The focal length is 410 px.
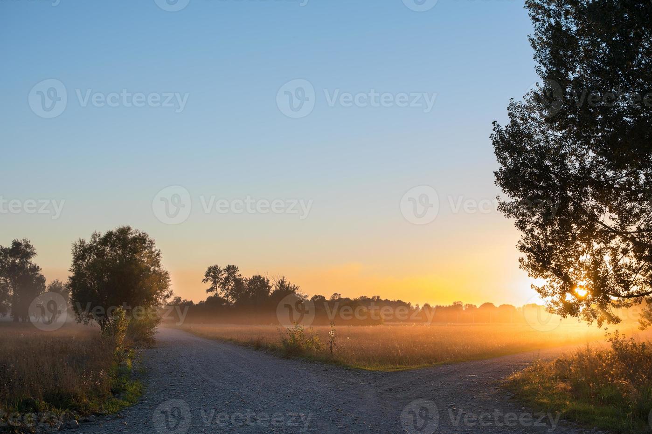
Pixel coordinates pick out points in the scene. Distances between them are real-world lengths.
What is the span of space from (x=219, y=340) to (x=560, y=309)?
3152cm

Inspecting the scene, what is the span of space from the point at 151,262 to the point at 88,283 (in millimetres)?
5256

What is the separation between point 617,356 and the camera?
14.4m

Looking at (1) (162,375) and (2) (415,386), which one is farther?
(1) (162,375)

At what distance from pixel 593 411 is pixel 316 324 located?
6843 cm

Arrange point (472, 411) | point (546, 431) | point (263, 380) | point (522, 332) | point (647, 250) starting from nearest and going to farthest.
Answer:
point (546, 431) < point (472, 411) < point (647, 250) < point (263, 380) < point (522, 332)

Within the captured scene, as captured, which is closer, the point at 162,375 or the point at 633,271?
the point at 633,271

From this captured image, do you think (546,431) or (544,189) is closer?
(546,431)

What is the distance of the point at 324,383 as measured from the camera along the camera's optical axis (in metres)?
16.0

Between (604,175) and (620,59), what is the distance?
12.4 ft

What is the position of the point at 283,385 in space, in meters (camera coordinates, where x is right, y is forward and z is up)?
(-1.59, 15.36, -6.36)

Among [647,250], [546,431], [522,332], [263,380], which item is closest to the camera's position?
[546,431]

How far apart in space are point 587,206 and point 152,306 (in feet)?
116

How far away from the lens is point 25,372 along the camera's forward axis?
12798 mm

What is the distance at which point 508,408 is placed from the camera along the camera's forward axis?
1135 cm

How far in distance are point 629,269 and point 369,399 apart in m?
9.93

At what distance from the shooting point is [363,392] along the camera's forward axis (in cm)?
1401

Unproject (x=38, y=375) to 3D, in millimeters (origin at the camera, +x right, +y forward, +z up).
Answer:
(-8590, 12248, -4733)

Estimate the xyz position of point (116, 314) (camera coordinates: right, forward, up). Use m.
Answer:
(-15.57, 30.46, -7.26)

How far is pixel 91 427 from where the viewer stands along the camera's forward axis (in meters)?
10.0

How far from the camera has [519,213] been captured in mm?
15188

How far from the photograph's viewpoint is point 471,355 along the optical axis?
2428 centimetres

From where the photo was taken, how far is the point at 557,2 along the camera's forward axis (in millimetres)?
14712
